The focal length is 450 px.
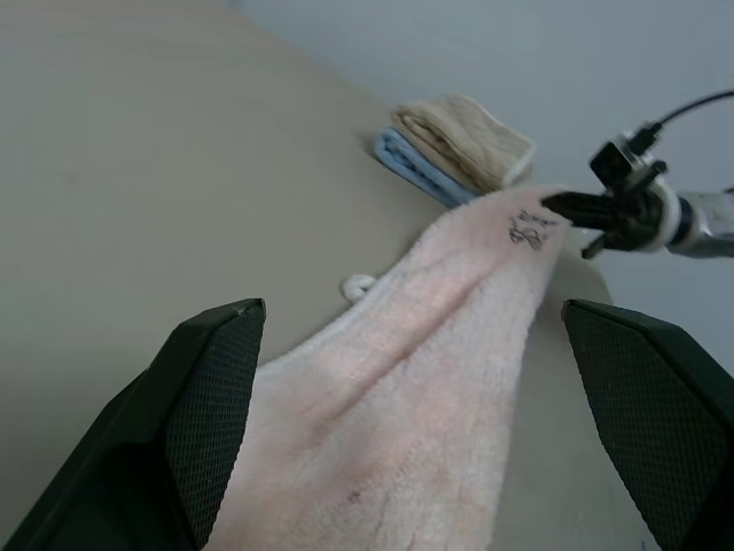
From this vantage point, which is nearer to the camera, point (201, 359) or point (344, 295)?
point (201, 359)

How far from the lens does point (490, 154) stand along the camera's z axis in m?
0.448

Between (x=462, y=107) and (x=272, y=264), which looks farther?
(x=462, y=107)

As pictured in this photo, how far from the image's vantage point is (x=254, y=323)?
0.096 meters

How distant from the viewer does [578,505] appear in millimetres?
217

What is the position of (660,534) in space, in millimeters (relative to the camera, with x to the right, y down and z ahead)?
(45, 40, 69)

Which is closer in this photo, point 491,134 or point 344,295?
point 344,295

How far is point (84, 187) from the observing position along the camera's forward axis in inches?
9.11

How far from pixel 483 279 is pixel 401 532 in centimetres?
19.4

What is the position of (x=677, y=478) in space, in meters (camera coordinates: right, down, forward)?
(0.046, 0.030, 0.067)

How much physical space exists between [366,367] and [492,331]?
98mm

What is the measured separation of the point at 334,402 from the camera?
0.651 feet

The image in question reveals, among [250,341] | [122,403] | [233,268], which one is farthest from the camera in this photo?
[233,268]

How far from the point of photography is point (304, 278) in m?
0.260

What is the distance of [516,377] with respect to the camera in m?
0.267

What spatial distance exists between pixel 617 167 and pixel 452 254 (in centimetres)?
21.0

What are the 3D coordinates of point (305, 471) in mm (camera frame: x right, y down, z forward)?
(-23, 72, 167)

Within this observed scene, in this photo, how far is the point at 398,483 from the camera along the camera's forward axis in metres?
0.177

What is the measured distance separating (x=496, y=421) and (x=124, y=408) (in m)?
0.201

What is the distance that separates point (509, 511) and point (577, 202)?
0.941 feet

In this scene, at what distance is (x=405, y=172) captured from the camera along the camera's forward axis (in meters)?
0.478

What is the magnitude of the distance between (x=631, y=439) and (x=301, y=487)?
0.119 metres

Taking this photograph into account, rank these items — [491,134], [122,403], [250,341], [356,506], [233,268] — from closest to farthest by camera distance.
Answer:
[122,403] < [250,341] < [356,506] < [233,268] < [491,134]
